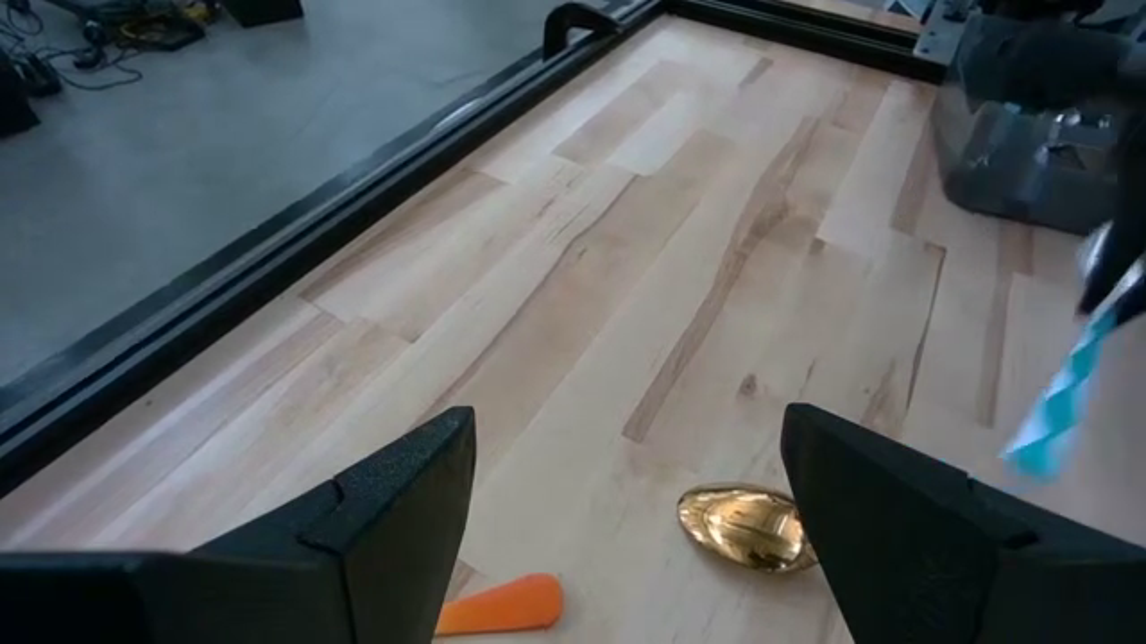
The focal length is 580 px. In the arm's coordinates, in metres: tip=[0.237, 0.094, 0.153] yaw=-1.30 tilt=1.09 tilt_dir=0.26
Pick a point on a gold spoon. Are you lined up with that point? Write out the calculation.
Gold spoon: at (738, 517)
Going straight down, the gripper lands: below the image
Gap right in the image ~ 0.069 m
Gap up in the image ~ 0.058 m
Image right, in the arm's axes = (cos(yaw), sin(yaw)) = (cos(-1.30), sin(-1.30)) = (0.267, -0.964)
Image up, in the arm's axes = (-sin(yaw), cos(yaw)) = (0.964, 0.267)
Move = gap right * image right + gap up * image up = 0.069 * (0.267, -0.964) + 0.058 * (0.964, 0.267) = (0.074, -0.051) m
Target = tip + move = (0.237, 0.094) + (0.074, -0.051) = (0.311, 0.043) m
Distance to move = sqrt(0.074**2 + (-0.051)**2) = 0.090 m
Lined up (within 0.02 m)? 0.090 >= 0.02, so no
